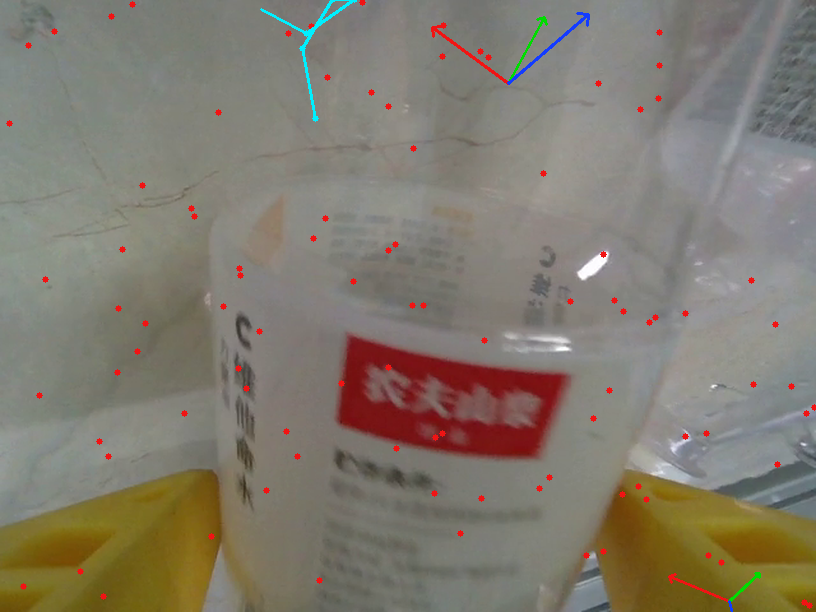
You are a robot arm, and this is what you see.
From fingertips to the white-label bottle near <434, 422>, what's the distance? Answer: 4.9 centimeters
